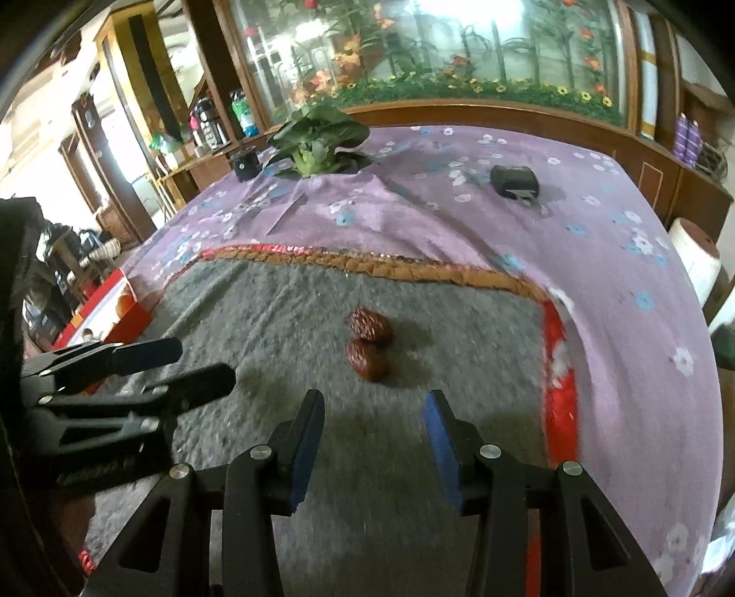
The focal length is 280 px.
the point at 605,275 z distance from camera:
17.0 cm.
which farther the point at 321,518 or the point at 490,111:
The point at 490,111.
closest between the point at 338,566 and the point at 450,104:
The point at 338,566.
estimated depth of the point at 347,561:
9.9 cm.
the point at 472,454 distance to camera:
7.4 cm.
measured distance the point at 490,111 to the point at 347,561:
129.4 cm.
